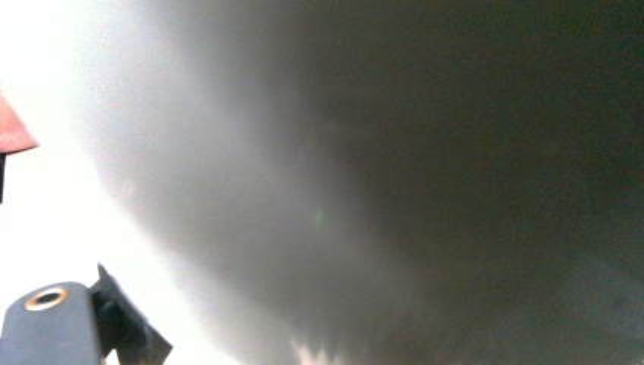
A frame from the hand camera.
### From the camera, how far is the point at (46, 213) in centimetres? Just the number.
27.8

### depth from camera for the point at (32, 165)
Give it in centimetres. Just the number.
33.8

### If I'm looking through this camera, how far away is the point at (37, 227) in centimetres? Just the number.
26.5

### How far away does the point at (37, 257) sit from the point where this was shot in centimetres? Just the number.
23.9

